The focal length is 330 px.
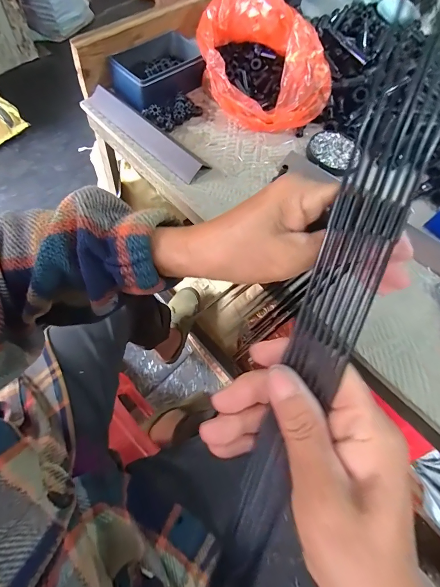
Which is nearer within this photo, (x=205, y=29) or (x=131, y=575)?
(x=131, y=575)

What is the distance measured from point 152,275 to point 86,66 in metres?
0.458

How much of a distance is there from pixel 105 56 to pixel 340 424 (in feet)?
1.908

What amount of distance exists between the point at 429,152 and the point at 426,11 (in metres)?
0.590

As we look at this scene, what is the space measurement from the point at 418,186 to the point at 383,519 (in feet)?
1.597

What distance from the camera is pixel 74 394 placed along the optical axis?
0.527 metres

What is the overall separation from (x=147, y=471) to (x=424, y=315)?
0.437m

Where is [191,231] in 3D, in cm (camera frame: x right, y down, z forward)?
(-2.0, -4.3, 21.0)

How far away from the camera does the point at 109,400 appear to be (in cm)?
55.6

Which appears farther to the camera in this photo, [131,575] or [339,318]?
[131,575]

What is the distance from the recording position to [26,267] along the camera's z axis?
0.237 meters

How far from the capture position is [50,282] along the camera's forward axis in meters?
0.232

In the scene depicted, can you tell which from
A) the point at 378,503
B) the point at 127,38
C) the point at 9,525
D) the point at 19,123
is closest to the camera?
the point at 378,503

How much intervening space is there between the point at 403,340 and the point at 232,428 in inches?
12.02

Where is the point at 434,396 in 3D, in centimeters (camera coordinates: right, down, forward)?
(22.0, 9.7, 40.1)

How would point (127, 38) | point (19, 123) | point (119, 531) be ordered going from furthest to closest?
point (19, 123)
point (127, 38)
point (119, 531)

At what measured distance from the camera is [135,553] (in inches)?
15.41

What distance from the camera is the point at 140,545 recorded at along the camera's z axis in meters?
0.400

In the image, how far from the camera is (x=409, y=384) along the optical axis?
403 mm

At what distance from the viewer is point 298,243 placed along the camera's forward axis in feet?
0.605

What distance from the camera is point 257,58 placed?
0.513m

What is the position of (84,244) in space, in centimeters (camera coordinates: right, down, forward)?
(-9.4, -3.6, 21.3)
